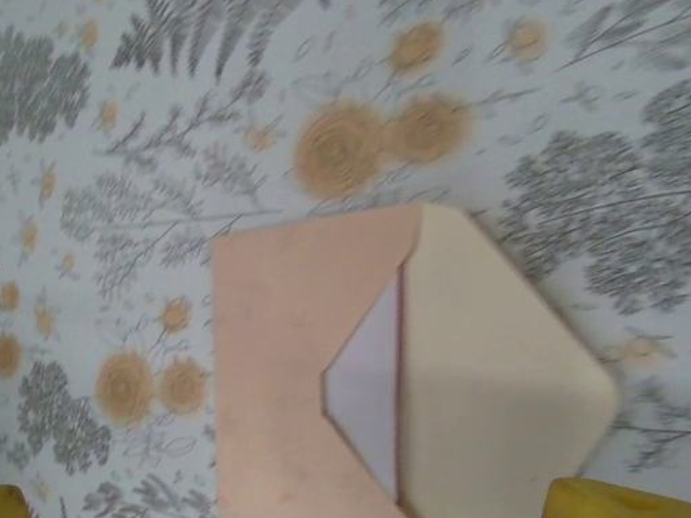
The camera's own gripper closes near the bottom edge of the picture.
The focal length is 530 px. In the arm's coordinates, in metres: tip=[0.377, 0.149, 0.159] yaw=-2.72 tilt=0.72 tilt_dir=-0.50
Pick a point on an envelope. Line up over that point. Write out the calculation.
Envelope: at (276, 389)
Where the gripper would land: (444, 427)
Gap right in the image ≈ -0.076 m
Gap up in the image ≈ 0.016 m
Image right, in the arm's axes = (cos(yaw), sin(yaw)) = (cos(-2.72), sin(-2.72)) = (-0.912, -0.409)
Image up, in the arm's axes = (-sin(yaw), cos(yaw)) = (0.409, -0.912)
Move = gap right × image right + gap up × image up = -0.076 × (-0.912, -0.409) + 0.016 × (0.409, -0.912) = (0.076, 0.016) m
New position = tip + move = (0.377, 0.149) + (0.076, 0.016) = (0.453, 0.165) m
Distance to move = √(0.076² + 0.016²) = 0.078 m
Already lined up (within 0.02 m)? 0.078 ≥ 0.02, so no
